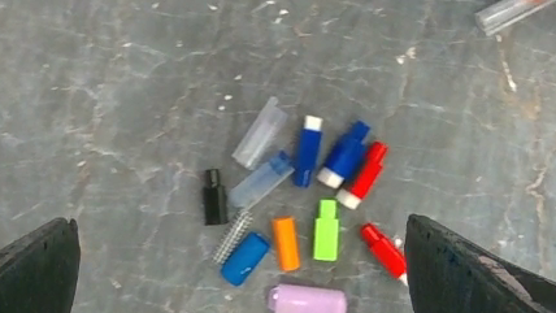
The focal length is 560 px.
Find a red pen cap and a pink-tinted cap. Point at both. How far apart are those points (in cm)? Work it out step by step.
Red pen cap: at (353, 191), depth ≈ 31.7 cm
Pink-tinted cap: at (312, 308), depth ≈ 31.8 cm
Gap in the image plane ≈ 7.0 cm
Depth gap = 31.8 - 31.7 = 0.1 cm
Total distance = √(gap in the image plane² + depth gap²) = √(7.0² + 0.1²) = 7.0 cm
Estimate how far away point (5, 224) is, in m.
0.363
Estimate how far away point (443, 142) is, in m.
0.324
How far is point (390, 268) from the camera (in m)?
0.316
